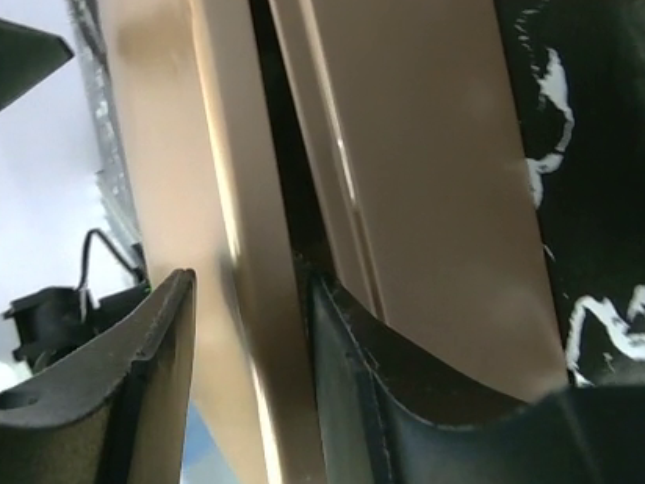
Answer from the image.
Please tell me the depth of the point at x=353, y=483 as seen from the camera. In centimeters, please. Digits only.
8.9

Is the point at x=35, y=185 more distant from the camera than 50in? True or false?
false

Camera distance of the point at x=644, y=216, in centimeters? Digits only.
13.9

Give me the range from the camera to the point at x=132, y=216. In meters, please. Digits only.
0.694

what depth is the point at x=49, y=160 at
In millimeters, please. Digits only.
801

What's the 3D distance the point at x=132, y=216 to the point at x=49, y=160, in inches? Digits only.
8.0

